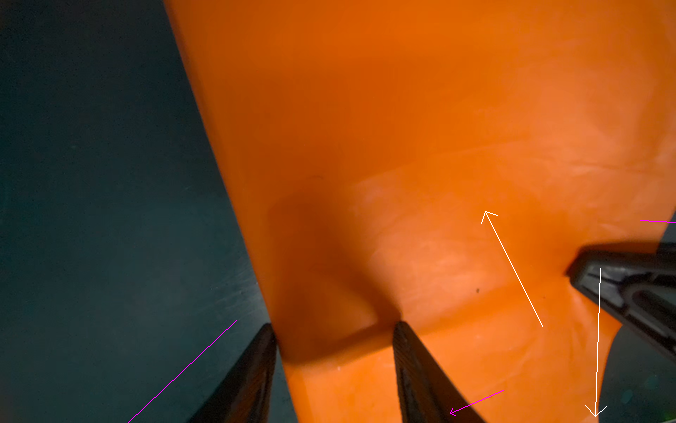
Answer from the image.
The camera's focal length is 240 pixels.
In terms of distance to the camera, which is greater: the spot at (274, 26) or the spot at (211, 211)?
The spot at (211, 211) is deeper.
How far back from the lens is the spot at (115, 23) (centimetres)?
Looks like 11.8 cm.
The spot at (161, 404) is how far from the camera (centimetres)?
It's about 17.6 cm away.
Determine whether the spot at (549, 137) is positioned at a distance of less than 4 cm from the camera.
nope
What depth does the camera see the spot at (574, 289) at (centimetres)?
The camera is 10.9 cm from the spot at (574, 289).
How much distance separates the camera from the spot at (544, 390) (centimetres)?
The spot at (544, 390) sits about 12.3 cm away.
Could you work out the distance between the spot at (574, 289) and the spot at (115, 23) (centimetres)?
Roughly 25.3 cm in a straight line.
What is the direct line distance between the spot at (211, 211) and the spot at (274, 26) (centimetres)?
About 10.9 cm.
